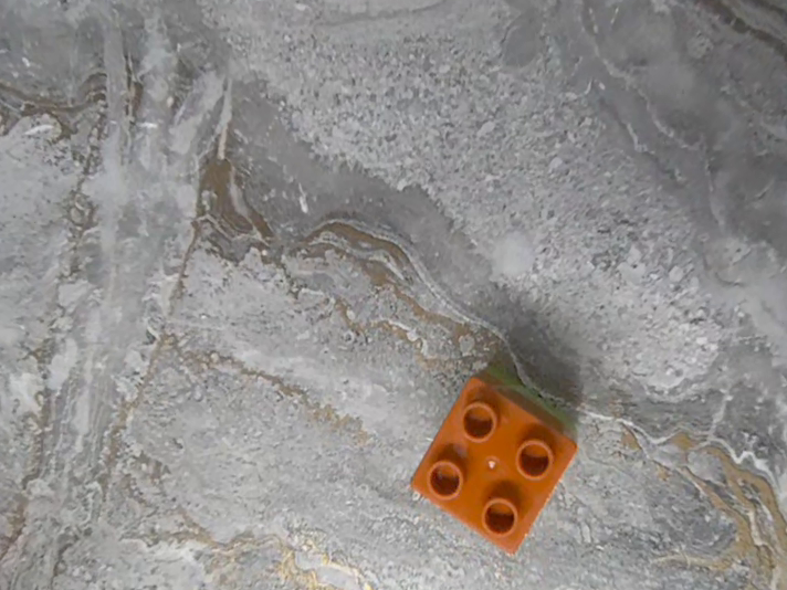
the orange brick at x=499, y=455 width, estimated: 3 centimetres.
